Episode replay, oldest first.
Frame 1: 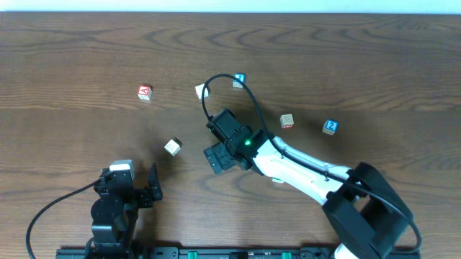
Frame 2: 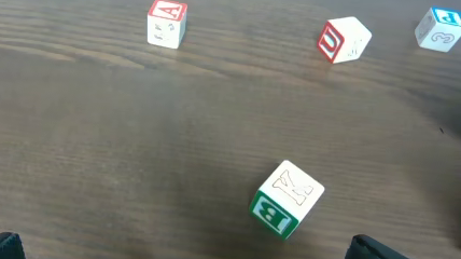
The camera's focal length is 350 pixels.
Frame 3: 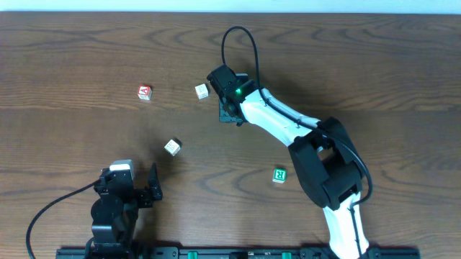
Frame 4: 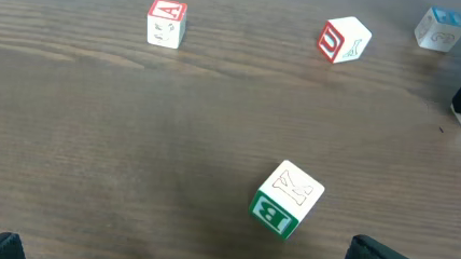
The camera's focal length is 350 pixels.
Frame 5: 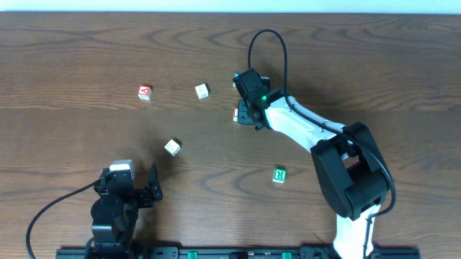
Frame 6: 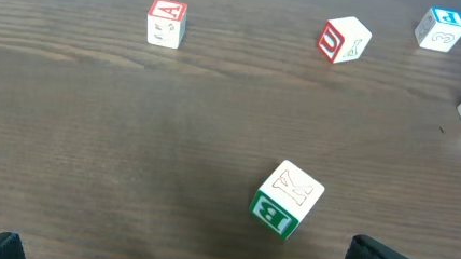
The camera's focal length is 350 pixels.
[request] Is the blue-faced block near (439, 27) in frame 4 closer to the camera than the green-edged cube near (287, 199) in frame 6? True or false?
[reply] false
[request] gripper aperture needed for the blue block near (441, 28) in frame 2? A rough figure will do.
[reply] approx. 4 cm
